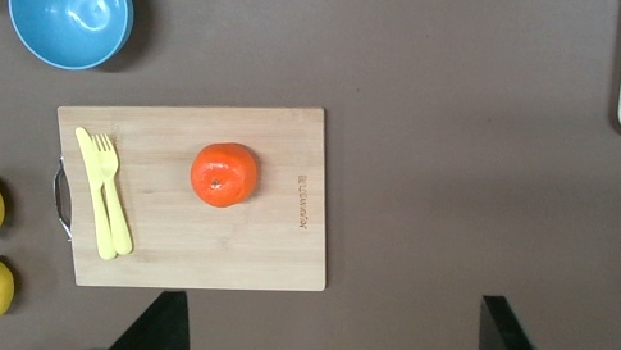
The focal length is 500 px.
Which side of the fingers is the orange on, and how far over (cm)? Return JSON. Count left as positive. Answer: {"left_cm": 15.1}
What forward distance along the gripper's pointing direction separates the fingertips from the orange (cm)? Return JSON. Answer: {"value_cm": 39.6}
